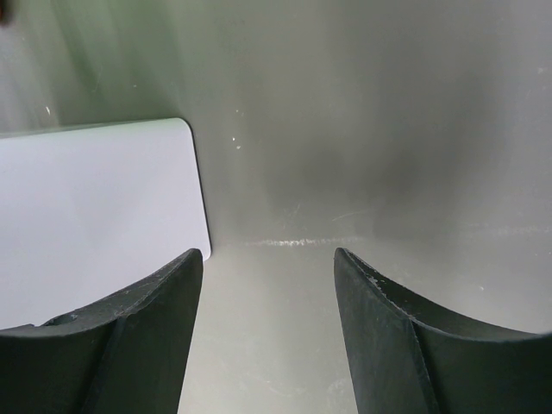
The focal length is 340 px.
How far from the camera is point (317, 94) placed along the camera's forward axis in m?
0.150

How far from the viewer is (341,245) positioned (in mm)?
170

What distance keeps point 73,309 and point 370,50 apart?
16.1cm

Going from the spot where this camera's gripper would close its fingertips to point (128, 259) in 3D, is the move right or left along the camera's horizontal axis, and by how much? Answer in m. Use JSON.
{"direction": "left", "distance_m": 0.067}

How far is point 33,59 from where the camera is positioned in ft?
0.823

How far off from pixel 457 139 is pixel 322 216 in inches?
2.72

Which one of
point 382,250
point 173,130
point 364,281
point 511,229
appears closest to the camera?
point 364,281

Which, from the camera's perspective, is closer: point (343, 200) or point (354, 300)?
point (354, 300)

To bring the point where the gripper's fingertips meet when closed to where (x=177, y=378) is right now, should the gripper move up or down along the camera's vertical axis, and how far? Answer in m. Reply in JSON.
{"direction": "down", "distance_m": 0.035}

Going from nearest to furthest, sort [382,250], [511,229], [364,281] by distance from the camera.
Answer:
[364,281], [511,229], [382,250]

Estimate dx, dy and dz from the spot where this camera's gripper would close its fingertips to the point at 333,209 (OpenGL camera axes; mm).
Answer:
(32, 21, -17)

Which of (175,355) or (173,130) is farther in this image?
(173,130)

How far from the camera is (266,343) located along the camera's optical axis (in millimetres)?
223

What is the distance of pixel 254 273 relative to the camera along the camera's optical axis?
20.7cm

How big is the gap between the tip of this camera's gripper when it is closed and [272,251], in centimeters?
4.5

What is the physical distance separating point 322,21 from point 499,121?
0.261ft

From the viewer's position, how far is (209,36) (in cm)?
16.9

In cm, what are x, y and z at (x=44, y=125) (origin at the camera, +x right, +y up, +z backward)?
(-18.9, 6.9, -27.2)

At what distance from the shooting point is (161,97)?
7.80 inches

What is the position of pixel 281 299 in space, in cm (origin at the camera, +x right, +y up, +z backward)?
(0.3, -5.4, -20.3)

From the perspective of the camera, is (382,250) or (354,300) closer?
(354,300)

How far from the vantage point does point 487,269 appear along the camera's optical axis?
5.47 inches

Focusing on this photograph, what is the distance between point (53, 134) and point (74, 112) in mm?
131

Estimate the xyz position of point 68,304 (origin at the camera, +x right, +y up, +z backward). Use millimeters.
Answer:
(-85, -39, -138)

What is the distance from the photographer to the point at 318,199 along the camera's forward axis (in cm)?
16.8

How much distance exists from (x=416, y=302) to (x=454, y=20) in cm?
9.9

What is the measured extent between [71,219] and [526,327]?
0.193m
